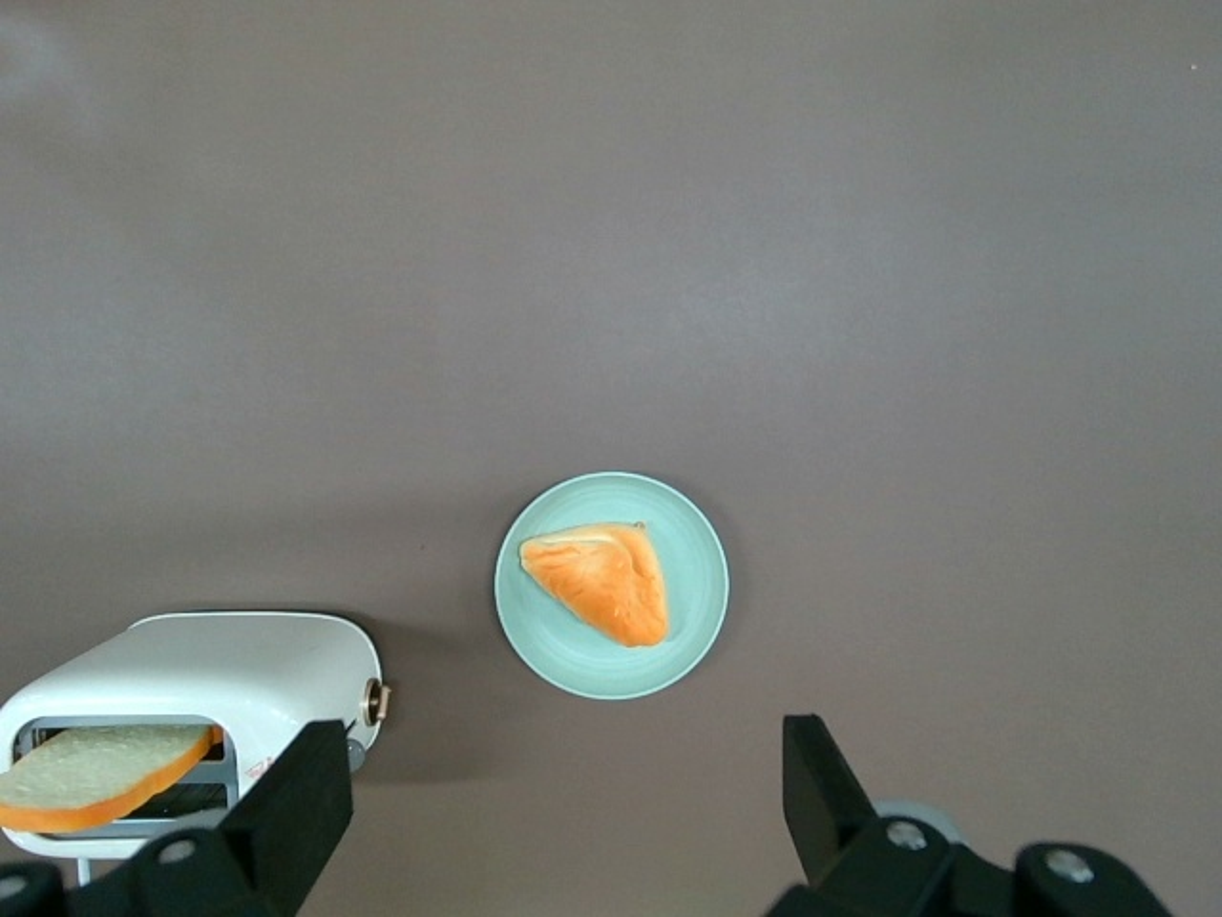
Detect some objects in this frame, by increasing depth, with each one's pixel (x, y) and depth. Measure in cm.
- bread slice: [86, 778]; 46.2 cm
- white toaster: [258, 677]; 51.7 cm
- bread slice: [610, 575]; 60.6 cm
- turquoise plate: [564, 652]; 65.1 cm

